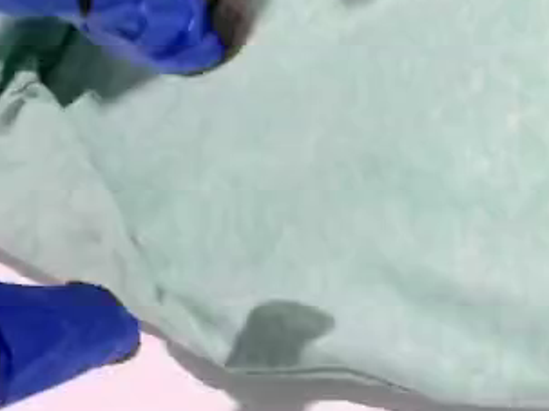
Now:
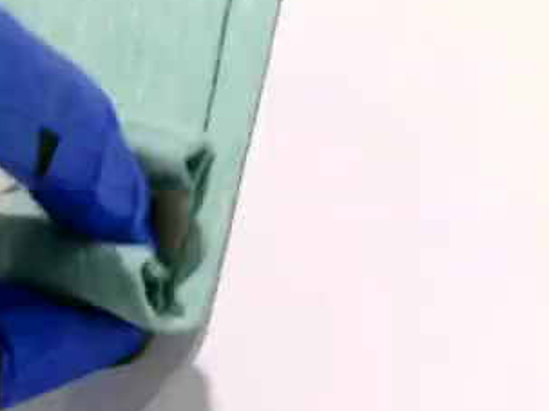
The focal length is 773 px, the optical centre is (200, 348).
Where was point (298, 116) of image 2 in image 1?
out of view
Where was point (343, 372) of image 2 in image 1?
out of view
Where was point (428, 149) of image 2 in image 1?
out of view
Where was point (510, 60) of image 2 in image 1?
out of view
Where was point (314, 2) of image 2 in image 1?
out of view
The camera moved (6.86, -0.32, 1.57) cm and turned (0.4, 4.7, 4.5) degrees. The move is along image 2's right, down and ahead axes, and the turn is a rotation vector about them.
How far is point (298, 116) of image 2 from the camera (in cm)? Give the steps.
In image 1: out of view, so can't triangulate
Depth by eye ≈ 12.2 cm
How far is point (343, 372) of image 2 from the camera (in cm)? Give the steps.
In image 1: out of view, so can't triangulate
Depth by eye ≈ 10.9 cm
